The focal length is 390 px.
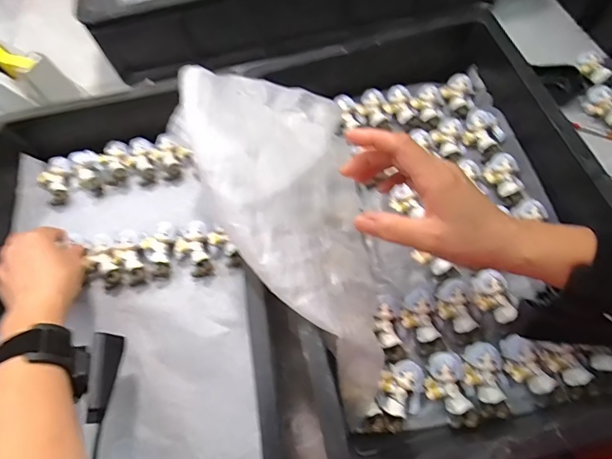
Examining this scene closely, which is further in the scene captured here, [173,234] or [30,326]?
[173,234]

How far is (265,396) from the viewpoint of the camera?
1.000 ft

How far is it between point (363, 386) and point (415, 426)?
65 mm

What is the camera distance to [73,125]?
1.598 feet

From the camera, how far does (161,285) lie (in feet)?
1.440

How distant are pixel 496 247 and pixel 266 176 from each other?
0.653 ft

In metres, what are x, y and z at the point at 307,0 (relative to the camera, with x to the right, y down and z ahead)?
(0.001, -0.330, 0.561)

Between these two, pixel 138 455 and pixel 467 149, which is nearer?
pixel 138 455

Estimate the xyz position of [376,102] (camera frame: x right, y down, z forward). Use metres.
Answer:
(0.090, -0.163, 0.503)

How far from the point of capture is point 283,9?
0.566m

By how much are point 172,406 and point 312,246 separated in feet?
0.684

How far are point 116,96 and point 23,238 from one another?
0.683 ft

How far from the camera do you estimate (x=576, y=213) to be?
38.8cm

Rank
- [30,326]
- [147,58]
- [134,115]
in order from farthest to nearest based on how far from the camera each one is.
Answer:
[147,58]
[134,115]
[30,326]

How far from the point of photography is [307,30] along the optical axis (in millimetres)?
593

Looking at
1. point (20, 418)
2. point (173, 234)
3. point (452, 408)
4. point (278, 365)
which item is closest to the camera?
point (20, 418)

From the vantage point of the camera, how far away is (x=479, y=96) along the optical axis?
499 mm

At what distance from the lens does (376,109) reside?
0.499 meters

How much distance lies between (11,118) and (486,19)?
22.49 inches

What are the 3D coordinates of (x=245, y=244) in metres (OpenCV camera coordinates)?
(-0.050, 0.012, 0.319)

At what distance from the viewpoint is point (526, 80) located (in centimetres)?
41.9

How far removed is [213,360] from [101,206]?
0.828ft

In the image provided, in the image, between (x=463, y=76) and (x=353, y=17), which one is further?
(x=353, y=17)
